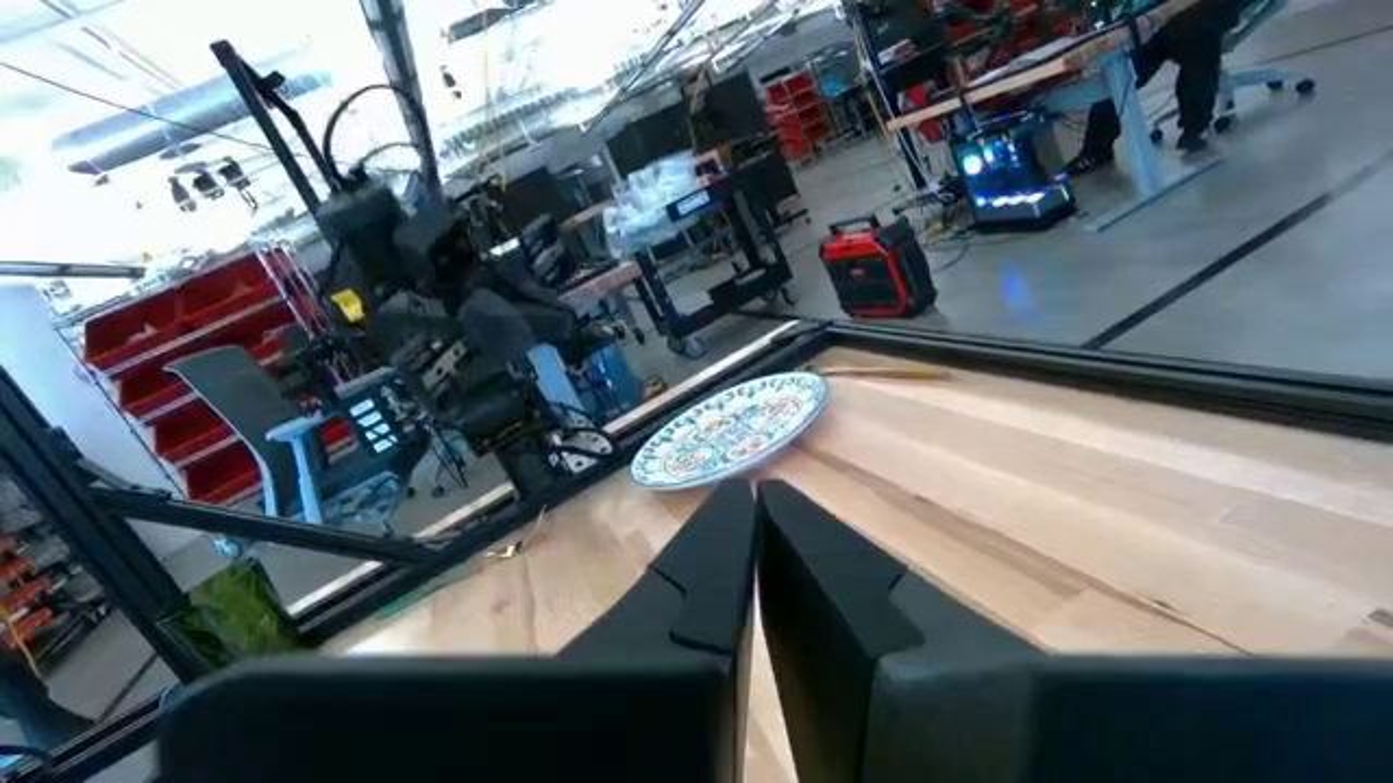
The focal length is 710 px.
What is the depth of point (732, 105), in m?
4.369
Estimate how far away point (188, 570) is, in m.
0.691
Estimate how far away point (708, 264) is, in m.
4.007
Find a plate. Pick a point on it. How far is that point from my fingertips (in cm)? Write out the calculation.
Where the fingertips would meet: at (767, 510), depth ~ 10.9 cm
Plate: at (732, 431), depth ~ 68.3 cm
Ahead = object depth - fingertip depth = 68.3 - 10.9 = 57.4 cm
Right of the fingertips ~ 2.2 cm
Down from the fingertips ~ 2.2 cm
Total distance = sqrt(ahead**2 + right**2 + down**2) = sqrt(57.4**2 + 2.2**2 + 2.2**2) = 57.5 cm
